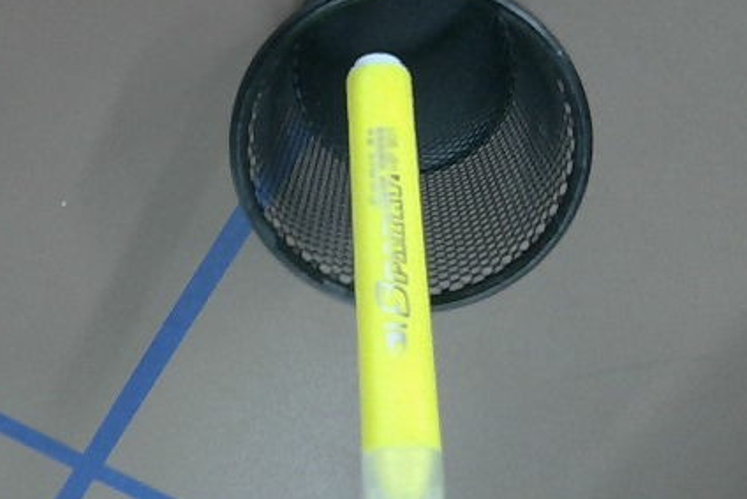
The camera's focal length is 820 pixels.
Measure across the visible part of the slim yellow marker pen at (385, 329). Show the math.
Real size: about 1.5 cm
Opposite edges: (357, 331), (431, 326)
Size in pixels = sqrt((431 - 357)^2 + (331 - 326)^2) = 74 px
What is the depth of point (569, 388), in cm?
33.9
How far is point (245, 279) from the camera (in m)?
0.33
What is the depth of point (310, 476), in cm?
36.2
